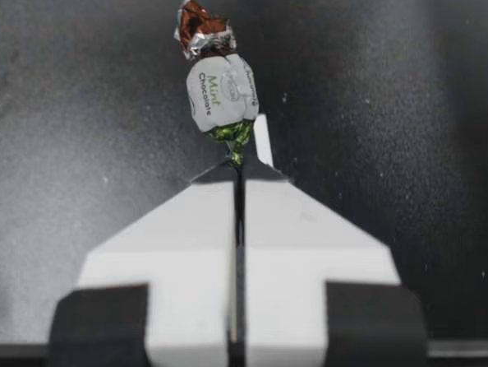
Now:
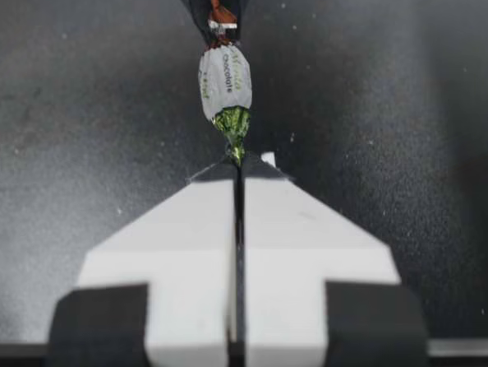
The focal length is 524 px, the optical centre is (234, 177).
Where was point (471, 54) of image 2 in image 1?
[473, 3]
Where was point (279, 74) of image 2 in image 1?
[270, 30]
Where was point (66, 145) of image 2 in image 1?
[48, 111]
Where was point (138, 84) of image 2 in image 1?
[120, 44]
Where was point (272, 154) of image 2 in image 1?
[263, 116]
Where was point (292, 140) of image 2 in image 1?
[284, 100]
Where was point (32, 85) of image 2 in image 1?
[9, 48]
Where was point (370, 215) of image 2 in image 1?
[366, 177]
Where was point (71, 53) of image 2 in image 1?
[49, 13]
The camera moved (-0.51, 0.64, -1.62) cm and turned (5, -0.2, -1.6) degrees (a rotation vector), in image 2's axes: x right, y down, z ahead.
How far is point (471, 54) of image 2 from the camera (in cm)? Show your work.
In image 1: (473, 3)
Lens distortion: small
With the camera's turn undone = (473, 3) rotated by (-5, 0.2, 1.6) degrees = (473, 59)
Disparity in y = 59 - 54 = 5 px, too small to triangulate
Estimated depth ≈ 38.9 cm
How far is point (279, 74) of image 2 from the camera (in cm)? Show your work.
In image 1: (270, 30)
Lens distortion: small
With the camera's turn undone = (270, 30) rotated by (-5, 0.2, 1.6) degrees = (274, 79)
Disparity in x = 274 - 279 = -5 px, too small to triangulate
Estimated depth ≈ 40.4 cm
